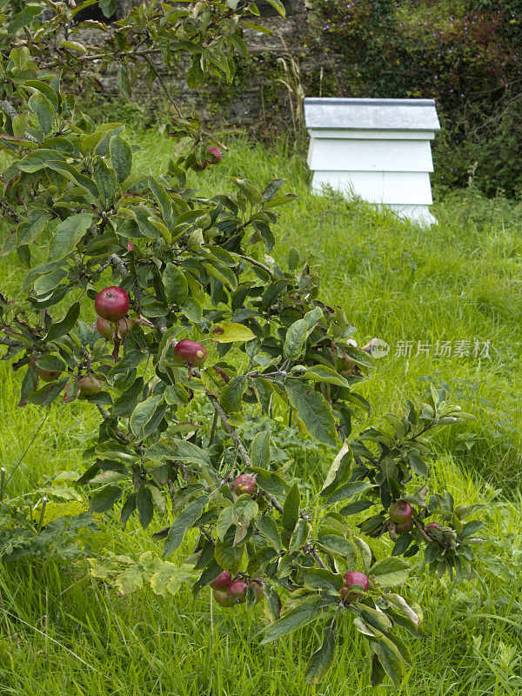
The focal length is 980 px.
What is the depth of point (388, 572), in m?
1.823
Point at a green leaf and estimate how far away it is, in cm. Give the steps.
Pixel: (313, 412)
Edge pixels: (291, 384), (335, 445)
Apparent span = √((335 − 291)² + (445 − 384)²) = 75 px
True span ≈ 13.4 cm
Distance = focal length × true span ÷ apparent span = 980 × 13.4 ÷ 75 = 175.1 cm
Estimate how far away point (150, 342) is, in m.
1.904
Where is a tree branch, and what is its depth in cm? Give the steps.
Pixel: (239, 445)
Edge pixels: (207, 391), (281, 513)
Apparent span = √((281 − 207)² + (513 − 391)²) = 143 px
True span ≈ 26.3 cm
Distance = focal length × true span ÷ apparent span = 980 × 26.3 ÷ 143 = 180.2 cm
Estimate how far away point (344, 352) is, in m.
2.063
